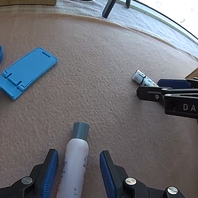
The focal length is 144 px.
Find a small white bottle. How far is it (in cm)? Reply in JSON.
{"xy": [73, 174], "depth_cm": 11.0}
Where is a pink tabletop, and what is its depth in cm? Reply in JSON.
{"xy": [101, 68], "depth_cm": 18.9}
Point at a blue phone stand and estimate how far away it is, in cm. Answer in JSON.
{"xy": [27, 72], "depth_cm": 14.9}
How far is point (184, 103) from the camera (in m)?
0.105
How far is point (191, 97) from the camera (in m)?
0.098
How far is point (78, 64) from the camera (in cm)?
18.0
